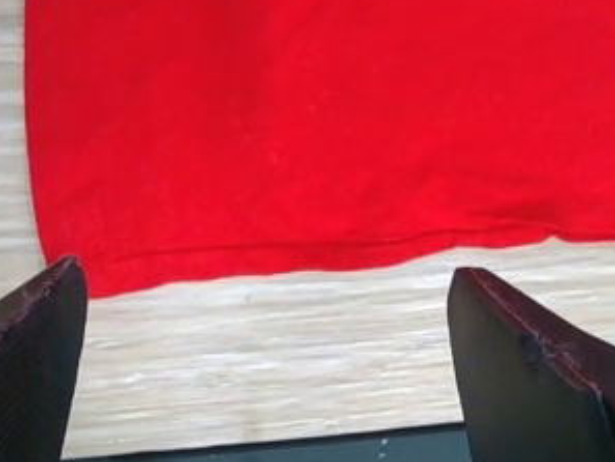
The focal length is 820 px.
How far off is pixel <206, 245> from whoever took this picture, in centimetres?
Around 30.8cm.
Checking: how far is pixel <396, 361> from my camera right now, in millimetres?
Around 347mm.
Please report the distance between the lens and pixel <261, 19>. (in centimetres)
Around 28.1cm.
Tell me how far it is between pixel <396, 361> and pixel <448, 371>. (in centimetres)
Around 2.5cm.
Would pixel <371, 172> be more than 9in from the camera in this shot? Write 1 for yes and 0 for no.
1
